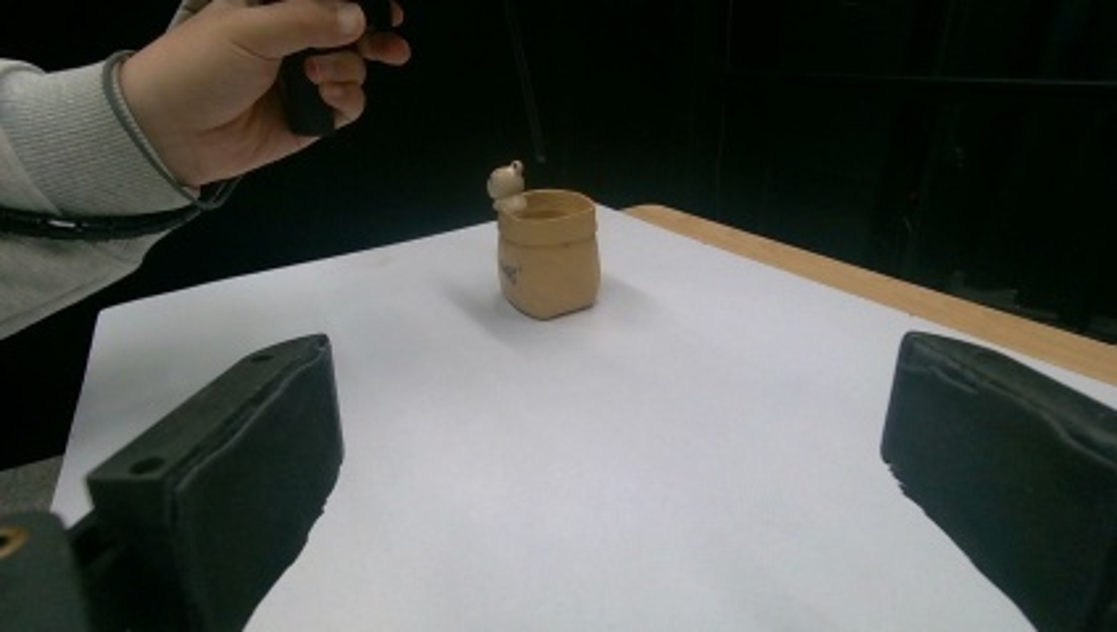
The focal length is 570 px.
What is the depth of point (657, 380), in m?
0.347
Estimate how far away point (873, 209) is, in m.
1.443
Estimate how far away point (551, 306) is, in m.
0.418
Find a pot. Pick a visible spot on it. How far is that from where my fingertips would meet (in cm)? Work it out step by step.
Where the fingertips would meet: at (602, 349), depth ~ 11.2 cm
Pot: at (549, 251), depth ~ 40.0 cm
Forward = object depth - fingertip depth = 40.0 - 11.2 = 28.8 cm
Right of the fingertips ~ -1.5 cm
Down from the fingertips ~ -5.1 cm
Straight-line distance = sqrt(forward**2 + right**2 + down**2) = sqrt(28.8**2 + (-1.5)**2 + (-5.1)**2) = 29.3 cm
